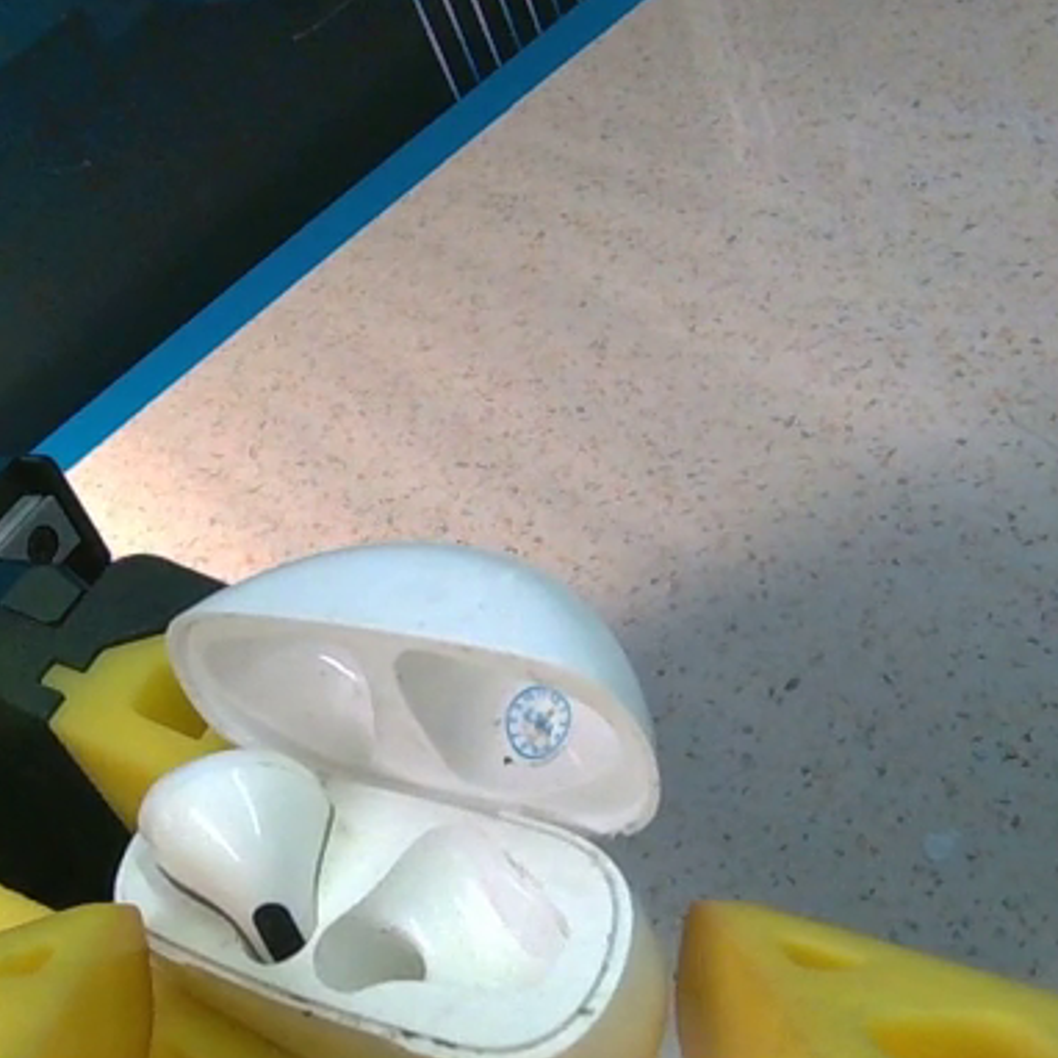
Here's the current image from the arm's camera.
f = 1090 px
Prompt: The earbud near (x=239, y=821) is the target. Which way does the case near (x=480, y=976) have to move in the image to reach it, right or left?
Response: Left

Prompt: At a 3 cm opening, is the earbud too wide for the gripper fingers?
Response: No

